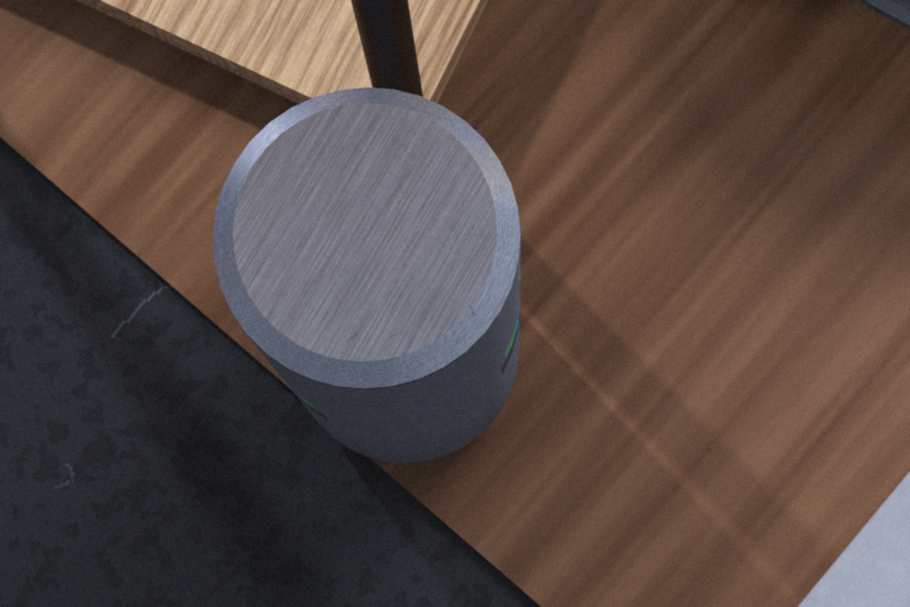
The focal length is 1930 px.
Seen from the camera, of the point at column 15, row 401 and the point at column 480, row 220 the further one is the point at column 15, row 401.
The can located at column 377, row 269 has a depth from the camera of 0.327 meters.
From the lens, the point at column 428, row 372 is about 0.327 meters away.
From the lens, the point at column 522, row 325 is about 0.460 meters away.
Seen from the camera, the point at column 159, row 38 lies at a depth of 0.475 meters.
